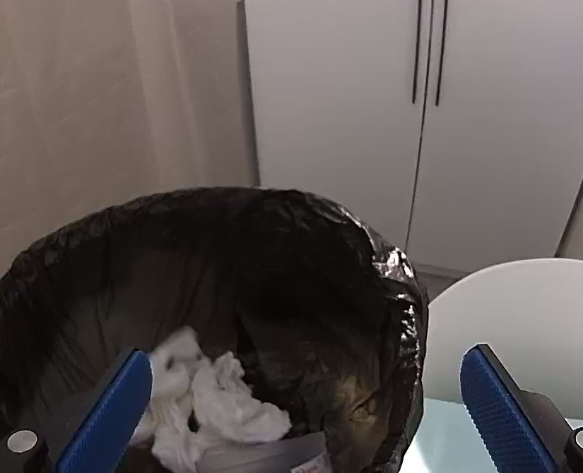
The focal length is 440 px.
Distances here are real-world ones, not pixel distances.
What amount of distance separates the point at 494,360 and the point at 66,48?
0.693 metres

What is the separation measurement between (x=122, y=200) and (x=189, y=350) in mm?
538

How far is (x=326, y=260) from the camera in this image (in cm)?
26.6

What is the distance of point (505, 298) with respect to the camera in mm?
380

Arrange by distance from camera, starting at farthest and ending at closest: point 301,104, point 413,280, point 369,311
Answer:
point 301,104 → point 369,311 → point 413,280

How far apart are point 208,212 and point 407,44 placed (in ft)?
3.016

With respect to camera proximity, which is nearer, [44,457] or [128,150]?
[44,457]

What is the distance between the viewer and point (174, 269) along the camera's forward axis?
304 mm

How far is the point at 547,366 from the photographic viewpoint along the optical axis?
0.362 metres

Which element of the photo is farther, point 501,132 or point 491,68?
point 501,132

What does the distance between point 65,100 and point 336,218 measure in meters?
0.554

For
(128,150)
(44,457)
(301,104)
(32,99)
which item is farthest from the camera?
(301,104)

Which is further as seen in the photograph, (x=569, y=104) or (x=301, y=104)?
(x=301, y=104)

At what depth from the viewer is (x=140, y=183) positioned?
2.700 ft

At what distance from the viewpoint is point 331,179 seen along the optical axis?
133.6 cm

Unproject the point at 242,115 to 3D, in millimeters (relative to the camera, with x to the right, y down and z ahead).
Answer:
(-145, -352, 1229)

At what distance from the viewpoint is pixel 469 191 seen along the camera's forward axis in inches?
47.09

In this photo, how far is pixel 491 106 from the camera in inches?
40.04

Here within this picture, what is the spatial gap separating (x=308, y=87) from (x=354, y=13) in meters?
0.255

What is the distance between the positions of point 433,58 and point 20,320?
41.60 inches

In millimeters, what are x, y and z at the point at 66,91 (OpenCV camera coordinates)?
(-354, -226, 589)

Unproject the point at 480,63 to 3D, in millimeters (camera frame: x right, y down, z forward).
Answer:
(472, -435, 955)

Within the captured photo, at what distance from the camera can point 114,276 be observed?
28.9cm
